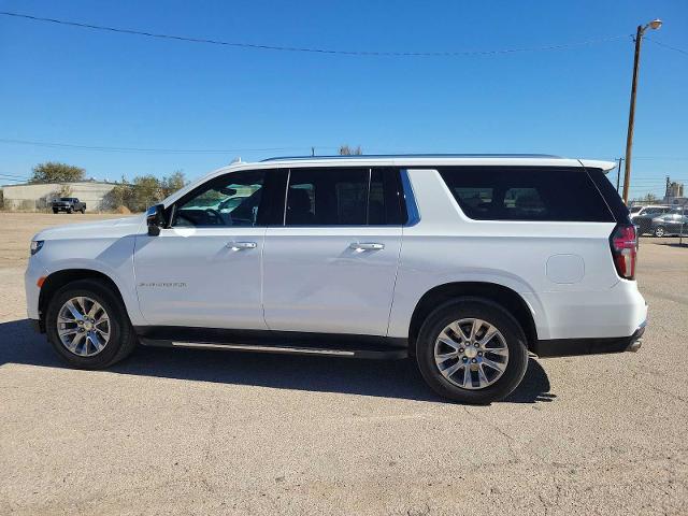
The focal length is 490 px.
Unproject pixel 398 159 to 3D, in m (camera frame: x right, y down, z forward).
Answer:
(0.46, -0.83, 4.09)

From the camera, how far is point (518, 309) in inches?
153

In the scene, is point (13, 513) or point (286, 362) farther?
point (286, 362)

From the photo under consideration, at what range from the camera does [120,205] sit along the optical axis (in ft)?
230

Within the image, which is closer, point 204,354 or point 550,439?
point 550,439

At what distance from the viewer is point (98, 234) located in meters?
4.48

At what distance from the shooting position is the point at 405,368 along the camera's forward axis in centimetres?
474

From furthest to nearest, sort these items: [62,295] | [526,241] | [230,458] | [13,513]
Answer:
1. [62,295]
2. [526,241]
3. [230,458]
4. [13,513]

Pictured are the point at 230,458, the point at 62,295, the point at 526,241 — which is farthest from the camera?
the point at 62,295

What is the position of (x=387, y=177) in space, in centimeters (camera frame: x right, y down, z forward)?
(36, -67, 407)

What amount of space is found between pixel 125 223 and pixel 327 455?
113 inches

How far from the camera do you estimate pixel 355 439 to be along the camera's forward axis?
3330 mm

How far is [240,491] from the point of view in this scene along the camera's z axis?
8.94 feet

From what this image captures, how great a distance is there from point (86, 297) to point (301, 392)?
2.20 metres

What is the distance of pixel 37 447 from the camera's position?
10.4 ft

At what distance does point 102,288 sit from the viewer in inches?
176

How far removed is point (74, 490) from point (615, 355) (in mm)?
5083

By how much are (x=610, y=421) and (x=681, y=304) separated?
533cm

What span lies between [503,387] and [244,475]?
209 centimetres

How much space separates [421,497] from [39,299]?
391 cm

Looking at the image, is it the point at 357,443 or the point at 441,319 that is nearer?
the point at 357,443

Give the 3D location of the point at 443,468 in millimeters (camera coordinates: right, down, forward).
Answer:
(607, 1283, 2975)

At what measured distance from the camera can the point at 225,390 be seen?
4.14m
